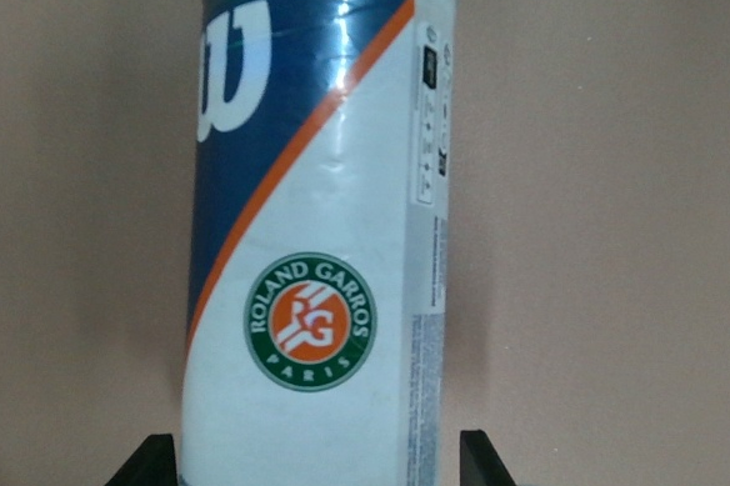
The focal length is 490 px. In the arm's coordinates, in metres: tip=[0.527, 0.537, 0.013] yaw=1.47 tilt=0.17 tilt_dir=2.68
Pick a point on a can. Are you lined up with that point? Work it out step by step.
Can: at (310, 441)
Where the gripper would land: (318, 441)
Error right in the picture: about -0.002 m
Error up in the picture: about 0.017 m
Picture right, in the arm's axes = (cos(yaw), sin(yaw)) = (cos(1.47), sin(1.47)) = (0.101, 0.995)
Picture up, in the arm's axes = (-sin(yaw), cos(yaw)) = (-0.995, 0.101)
Move = error right * picture right + error up * picture up = -0.002 * (0.101, 0.995) + 0.017 * (-0.995, 0.101) = (-0.017, 0.000) m
Target = tip + move = (0.527, 0.537) + (-0.017, 0.000) = (0.510, 0.537) m
Length of the move = sqrt((-0.017)^2 + 0.000^2) = 0.017 m
Lined up (within 0.02 m)? 0.017 < 0.02, so yes
